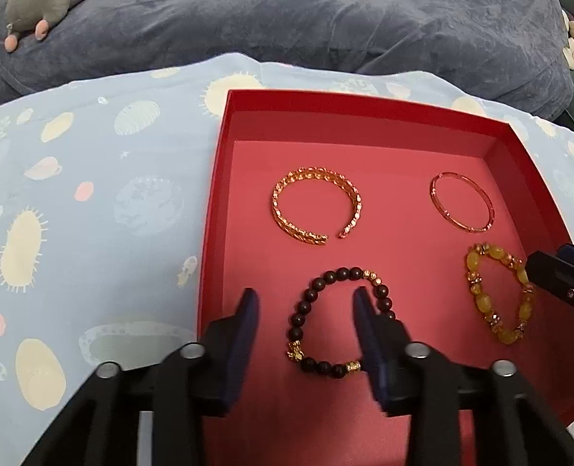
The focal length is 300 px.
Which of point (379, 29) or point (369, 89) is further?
point (379, 29)

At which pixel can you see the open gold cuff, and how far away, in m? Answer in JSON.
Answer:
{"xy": [317, 212], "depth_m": 0.193}

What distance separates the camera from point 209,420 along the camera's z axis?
4.99 inches

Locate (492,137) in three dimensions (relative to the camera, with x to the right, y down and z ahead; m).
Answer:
(0.185, -0.085, 0.211)

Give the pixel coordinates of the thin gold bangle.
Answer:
(462, 209)

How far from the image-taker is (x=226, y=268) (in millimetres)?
170

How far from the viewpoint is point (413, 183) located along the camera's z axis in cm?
21.2

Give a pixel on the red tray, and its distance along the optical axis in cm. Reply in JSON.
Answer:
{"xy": [352, 106], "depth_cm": 19.5}

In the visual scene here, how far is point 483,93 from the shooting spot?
0.671 meters

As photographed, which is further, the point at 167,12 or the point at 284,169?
the point at 167,12

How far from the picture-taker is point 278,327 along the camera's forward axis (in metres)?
0.155

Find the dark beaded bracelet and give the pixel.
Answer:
[339,322]

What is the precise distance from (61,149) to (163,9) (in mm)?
550

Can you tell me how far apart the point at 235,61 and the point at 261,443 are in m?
0.323

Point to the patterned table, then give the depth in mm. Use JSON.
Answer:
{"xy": [63, 203], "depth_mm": 182}

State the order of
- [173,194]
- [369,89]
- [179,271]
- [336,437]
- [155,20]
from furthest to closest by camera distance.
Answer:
[155,20], [369,89], [173,194], [179,271], [336,437]

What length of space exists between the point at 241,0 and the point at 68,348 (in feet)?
2.358

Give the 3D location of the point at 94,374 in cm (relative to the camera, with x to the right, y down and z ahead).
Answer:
(-5.5, 4.1, 6.5)

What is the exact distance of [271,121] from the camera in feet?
0.670

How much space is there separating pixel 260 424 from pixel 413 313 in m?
0.108

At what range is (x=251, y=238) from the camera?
0.180 metres

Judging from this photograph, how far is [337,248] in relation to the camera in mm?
182
